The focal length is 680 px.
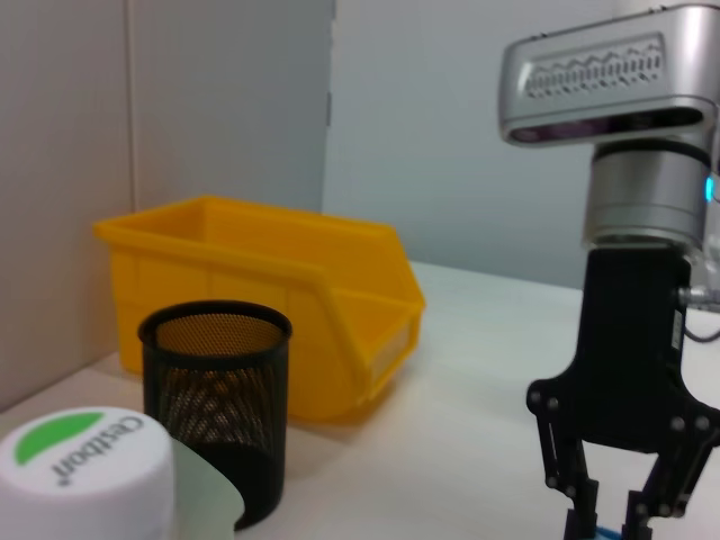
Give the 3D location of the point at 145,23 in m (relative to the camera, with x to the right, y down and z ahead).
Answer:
(-0.161, -0.195, 0.541)

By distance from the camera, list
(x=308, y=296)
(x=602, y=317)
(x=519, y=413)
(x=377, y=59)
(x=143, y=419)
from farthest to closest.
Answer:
1. (x=377, y=59)
2. (x=519, y=413)
3. (x=308, y=296)
4. (x=602, y=317)
5. (x=143, y=419)

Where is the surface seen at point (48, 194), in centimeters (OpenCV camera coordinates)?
(-21.0, -5.5, 47.9)

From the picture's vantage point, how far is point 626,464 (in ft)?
1.529

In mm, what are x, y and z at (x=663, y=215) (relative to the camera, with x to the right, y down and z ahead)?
(118, -22, 262)

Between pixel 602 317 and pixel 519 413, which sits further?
pixel 519 413

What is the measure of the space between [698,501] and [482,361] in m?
0.214

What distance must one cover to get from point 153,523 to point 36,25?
0.415m

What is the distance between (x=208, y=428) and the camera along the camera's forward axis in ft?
1.164

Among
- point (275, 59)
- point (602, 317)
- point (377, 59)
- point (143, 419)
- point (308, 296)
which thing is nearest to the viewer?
point (143, 419)

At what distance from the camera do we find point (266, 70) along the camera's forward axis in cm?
72.9

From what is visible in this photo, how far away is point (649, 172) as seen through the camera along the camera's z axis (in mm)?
263

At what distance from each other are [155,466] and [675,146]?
0.225 metres

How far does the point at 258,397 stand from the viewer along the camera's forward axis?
360mm

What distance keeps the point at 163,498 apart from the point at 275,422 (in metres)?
0.254

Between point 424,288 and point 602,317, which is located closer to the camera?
point 602,317

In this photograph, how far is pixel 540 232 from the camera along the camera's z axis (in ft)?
3.000

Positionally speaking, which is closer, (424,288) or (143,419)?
(143,419)

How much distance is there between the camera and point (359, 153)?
36.26 inches

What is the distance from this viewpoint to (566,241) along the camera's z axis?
0.914 meters

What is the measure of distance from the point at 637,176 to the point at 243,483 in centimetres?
24.8

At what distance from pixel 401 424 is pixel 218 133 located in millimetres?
341

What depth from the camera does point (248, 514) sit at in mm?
376
